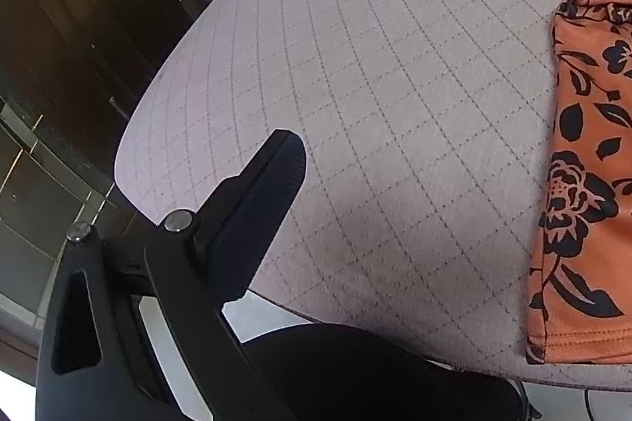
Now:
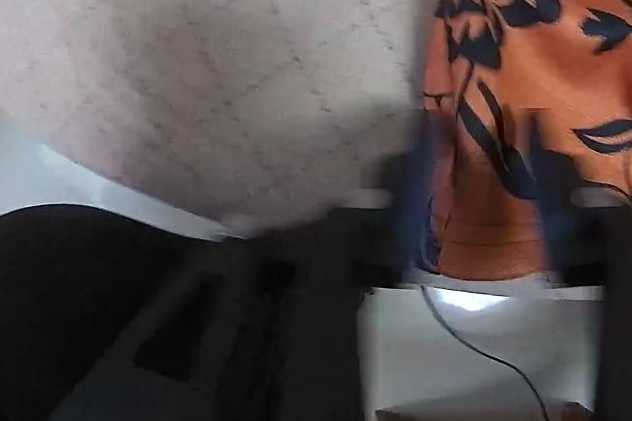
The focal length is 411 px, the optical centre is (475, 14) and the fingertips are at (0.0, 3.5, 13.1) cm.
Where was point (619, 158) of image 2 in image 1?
out of view
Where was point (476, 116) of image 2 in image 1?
[560, 282]
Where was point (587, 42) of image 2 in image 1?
out of view
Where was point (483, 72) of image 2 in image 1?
[565, 259]
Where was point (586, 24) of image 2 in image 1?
out of view
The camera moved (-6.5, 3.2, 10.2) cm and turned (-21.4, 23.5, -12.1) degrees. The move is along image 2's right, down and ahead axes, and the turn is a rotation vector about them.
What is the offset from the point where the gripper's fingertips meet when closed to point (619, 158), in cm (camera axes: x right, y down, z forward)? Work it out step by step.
Same point in image 1: out of view, so can't triangulate
Depth by eye ≈ 15.8 cm
Right of the camera ≈ 6.1 cm
Down from the camera ≈ 6.1 cm
Offset = (right, down, depth) − fingertips = (6.1, 6.1, 15.8) − (0.0, 3.5, 13.1) = (6.1, 2.6, 2.7) cm
Would the fingertips close on that exact spot? no
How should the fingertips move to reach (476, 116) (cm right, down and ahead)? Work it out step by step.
Same point in image 1: (560, 282)
Lens distortion: too large to triangulate
Depth by eye ≈ 13.1 cm
Right of the camera = (x − centre x) × depth ÷ focal length = (476 − 475) × 13.1 ÷ 411 = 0.0 cm
Down from the camera = (y − centre y) × depth ÷ focal length = (116 − 14) × 13.1 ÷ 411 = 3.3 cm
Offset = (right, down, depth) − fingertips = (0.0, 3.3, 13.1) − (0.0, 3.5, 13.1) = (0.0, -0.2, 0.0) cm
Would the fingertips close on that exact spot? yes
